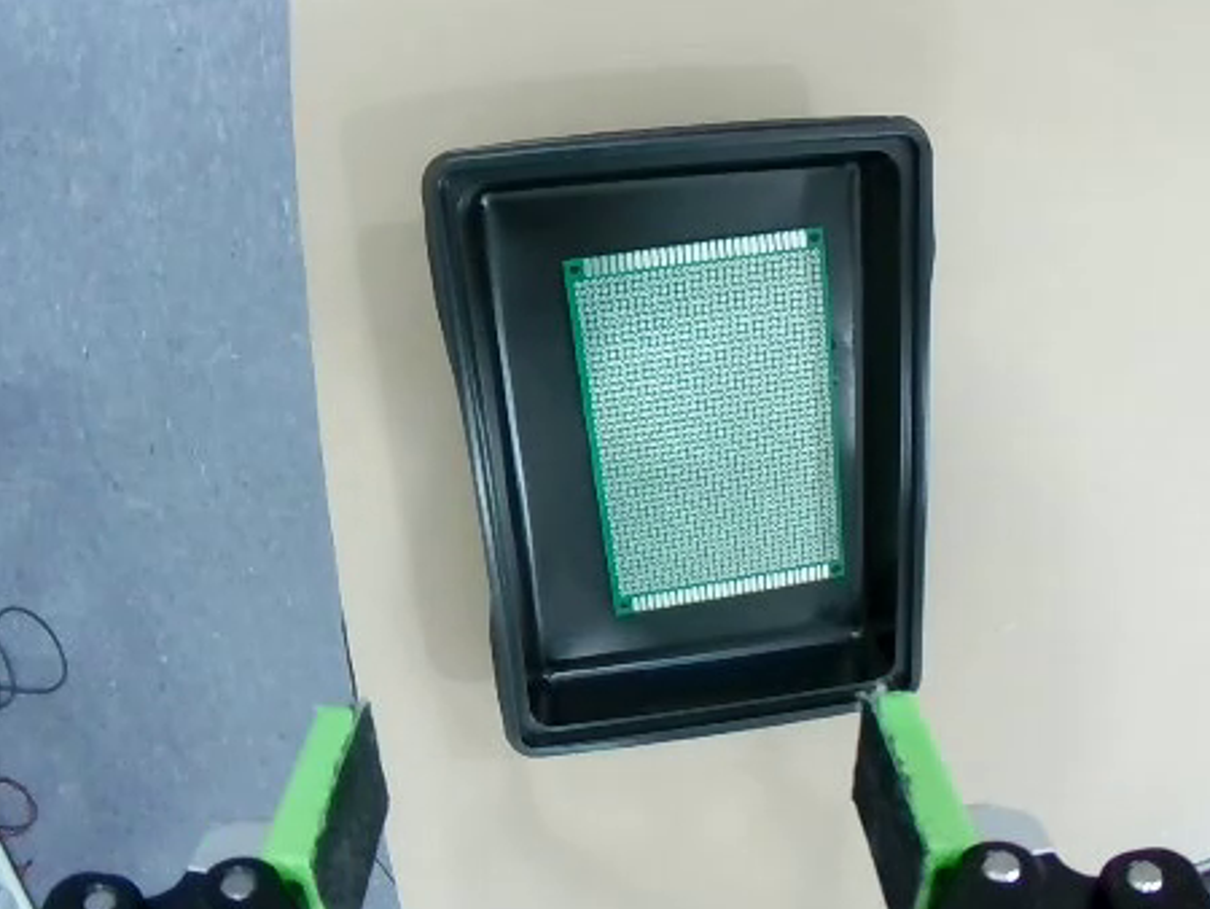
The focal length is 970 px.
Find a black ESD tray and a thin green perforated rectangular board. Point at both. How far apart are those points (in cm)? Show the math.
Black ESD tray: pixel (584, 673), depth ≈ 32.0 cm
Thin green perforated rectangular board: pixel (705, 337), depth ≈ 29.1 cm
Difference in the image plane ≈ 11.7 cm
Depth difference = 32.0 - 29.1 = 2.9 cm
Straight-line distance = √(difference in the image plane² + depth difference²) = √(11.7² + 2.9²) = 12.1 cm
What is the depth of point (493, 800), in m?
0.342
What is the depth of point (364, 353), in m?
0.286
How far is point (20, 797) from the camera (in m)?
1.320
